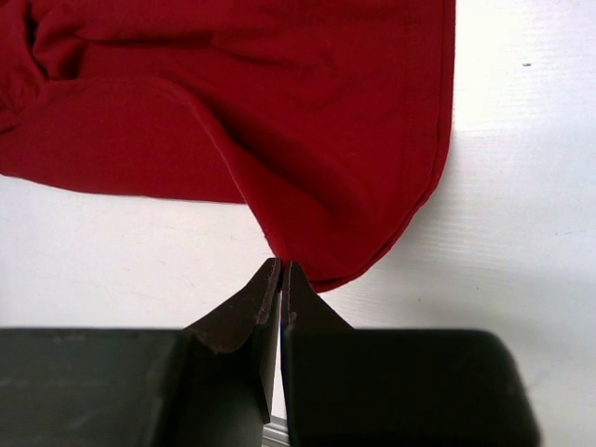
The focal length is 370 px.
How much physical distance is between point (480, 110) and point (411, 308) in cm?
14.8

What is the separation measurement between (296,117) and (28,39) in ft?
1.050

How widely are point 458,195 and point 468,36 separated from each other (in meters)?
0.103

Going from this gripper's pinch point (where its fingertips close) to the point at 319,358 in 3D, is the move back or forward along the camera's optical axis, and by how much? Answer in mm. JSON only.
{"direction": "back", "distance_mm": 114}

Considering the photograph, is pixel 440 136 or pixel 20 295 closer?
pixel 440 136

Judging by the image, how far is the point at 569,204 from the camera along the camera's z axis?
8.99 inches

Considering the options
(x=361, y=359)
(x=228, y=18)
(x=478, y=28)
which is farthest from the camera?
(x=228, y=18)

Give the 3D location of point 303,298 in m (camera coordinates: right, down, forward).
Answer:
(0.001, 0.019, 0.101)

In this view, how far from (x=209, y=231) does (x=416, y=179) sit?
18.9cm

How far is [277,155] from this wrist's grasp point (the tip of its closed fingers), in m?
0.133

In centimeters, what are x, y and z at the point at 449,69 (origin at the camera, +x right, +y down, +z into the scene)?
(10.0, -10.6, 24.0)

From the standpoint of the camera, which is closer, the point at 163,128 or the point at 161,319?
the point at 163,128

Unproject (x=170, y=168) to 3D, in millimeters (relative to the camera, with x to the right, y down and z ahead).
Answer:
(-104, -50, 298)

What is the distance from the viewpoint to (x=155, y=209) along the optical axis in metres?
0.356

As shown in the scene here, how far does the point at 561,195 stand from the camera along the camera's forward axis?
0.753 feet

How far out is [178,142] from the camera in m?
0.290

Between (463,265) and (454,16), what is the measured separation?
0.548 ft

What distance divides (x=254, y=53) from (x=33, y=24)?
0.909 feet

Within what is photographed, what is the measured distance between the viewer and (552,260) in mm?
237

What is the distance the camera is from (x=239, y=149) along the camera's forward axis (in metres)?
0.269

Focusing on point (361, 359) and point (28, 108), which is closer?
point (361, 359)

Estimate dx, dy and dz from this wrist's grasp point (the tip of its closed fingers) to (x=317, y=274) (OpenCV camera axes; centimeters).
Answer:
(1.8, 1.1, 7.2)

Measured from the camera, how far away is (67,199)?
401 millimetres

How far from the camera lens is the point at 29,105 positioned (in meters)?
0.365

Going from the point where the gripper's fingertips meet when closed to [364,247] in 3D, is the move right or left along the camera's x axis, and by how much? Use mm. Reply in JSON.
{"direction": "right", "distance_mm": 50}

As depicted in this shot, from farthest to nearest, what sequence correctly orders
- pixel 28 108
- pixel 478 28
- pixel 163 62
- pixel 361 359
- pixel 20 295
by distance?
pixel 20 295
pixel 28 108
pixel 163 62
pixel 478 28
pixel 361 359

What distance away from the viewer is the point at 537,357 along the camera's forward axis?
249 millimetres
